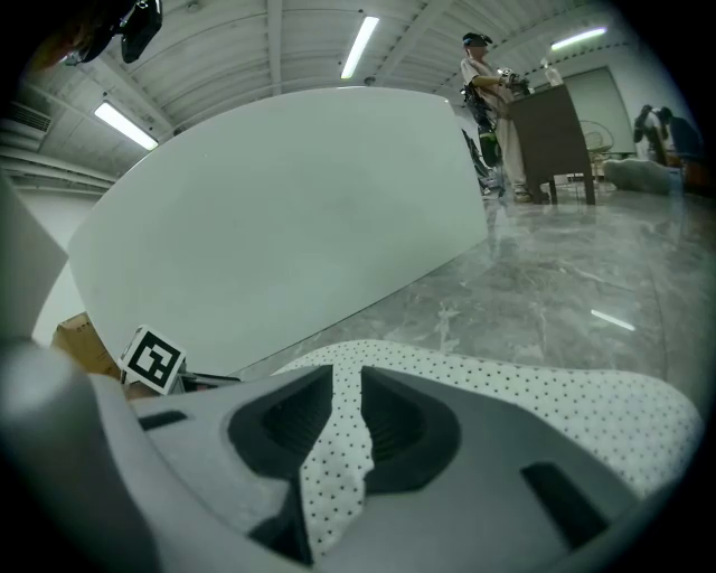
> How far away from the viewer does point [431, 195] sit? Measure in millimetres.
420 millimetres
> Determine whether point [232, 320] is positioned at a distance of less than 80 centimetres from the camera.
yep
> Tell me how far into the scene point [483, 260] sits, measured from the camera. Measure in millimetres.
408 millimetres
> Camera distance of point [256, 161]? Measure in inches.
10.6 inches
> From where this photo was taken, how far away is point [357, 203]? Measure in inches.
14.2 inches
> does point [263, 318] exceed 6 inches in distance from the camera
yep
